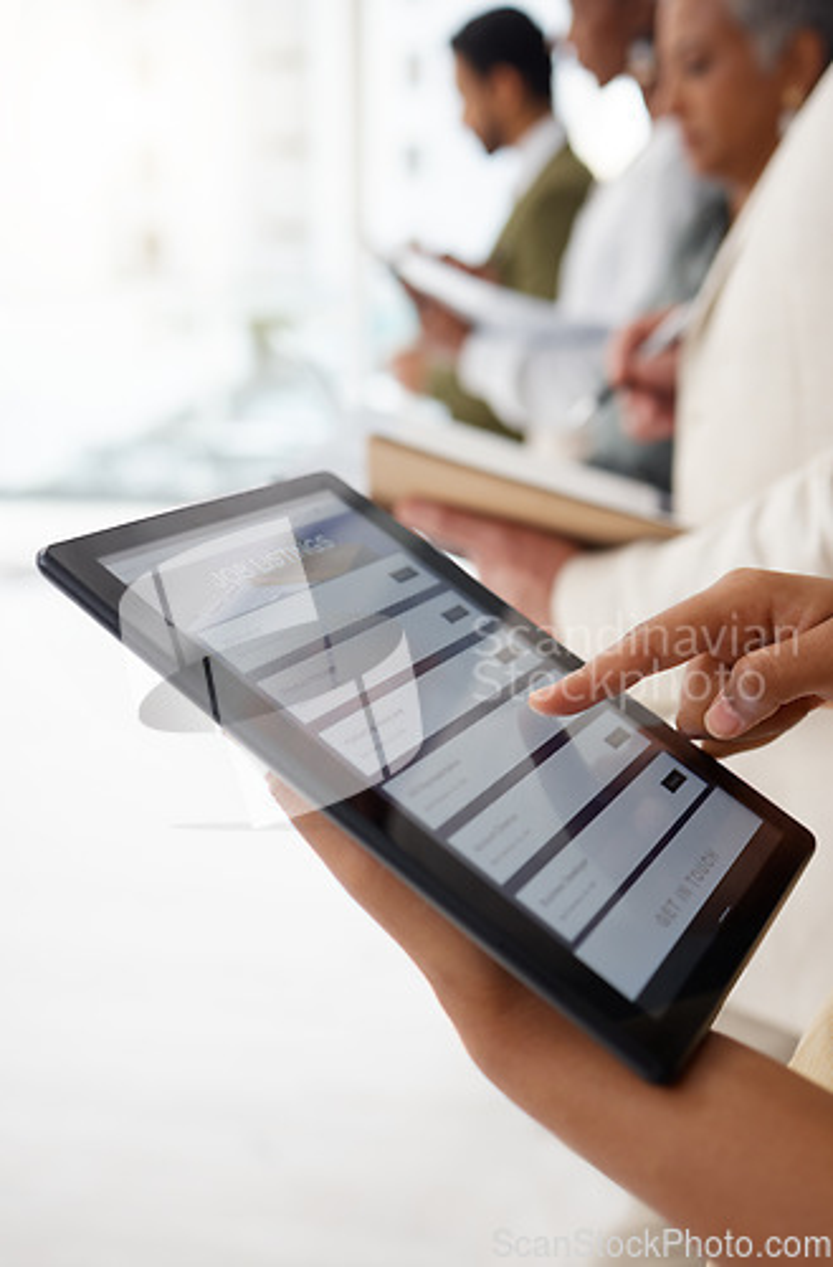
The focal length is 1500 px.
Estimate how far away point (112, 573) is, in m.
0.729
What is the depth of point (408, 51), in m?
3.018
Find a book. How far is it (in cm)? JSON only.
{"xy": [512, 485], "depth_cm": 106.6}
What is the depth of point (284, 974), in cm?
101.9
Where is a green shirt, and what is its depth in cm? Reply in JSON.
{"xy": [525, 264], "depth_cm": 220.4}
